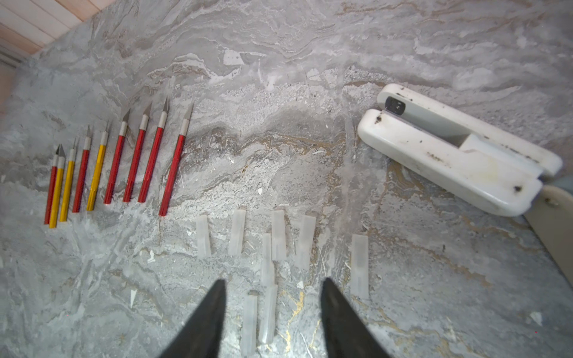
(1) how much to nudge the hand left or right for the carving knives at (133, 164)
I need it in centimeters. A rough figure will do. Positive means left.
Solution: 20
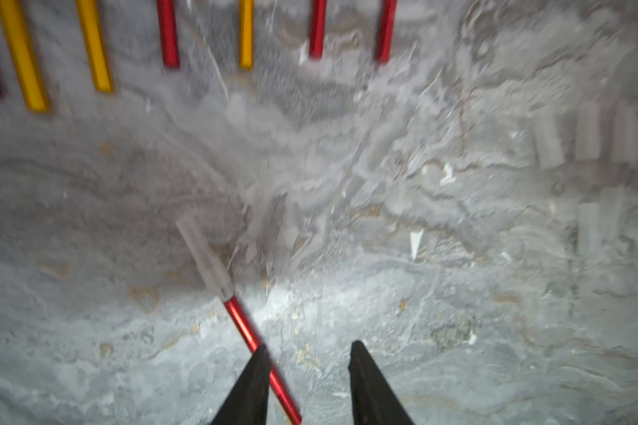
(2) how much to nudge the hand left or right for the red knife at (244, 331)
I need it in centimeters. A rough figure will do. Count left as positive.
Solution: 4
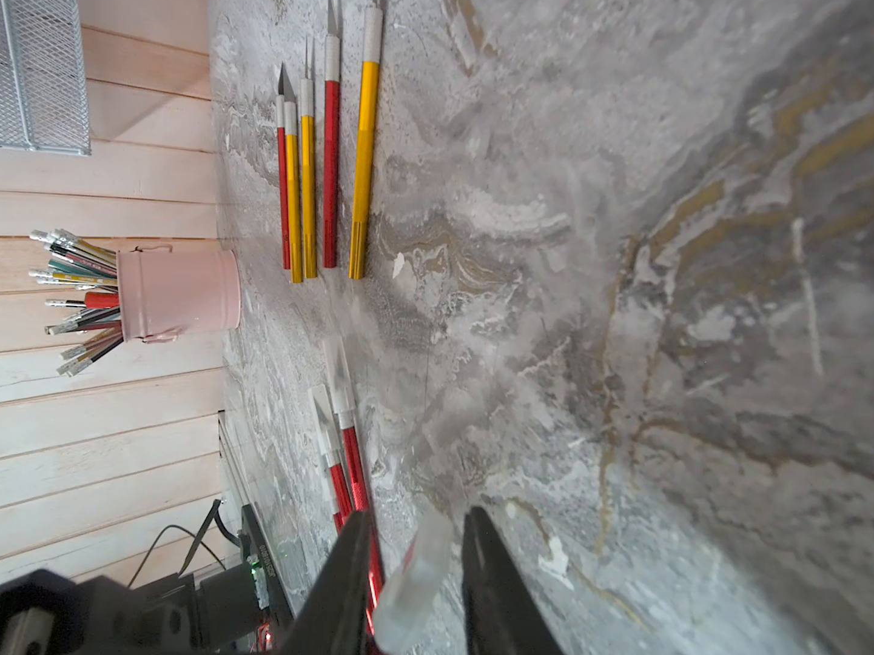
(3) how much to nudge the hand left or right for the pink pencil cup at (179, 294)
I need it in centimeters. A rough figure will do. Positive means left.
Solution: 26
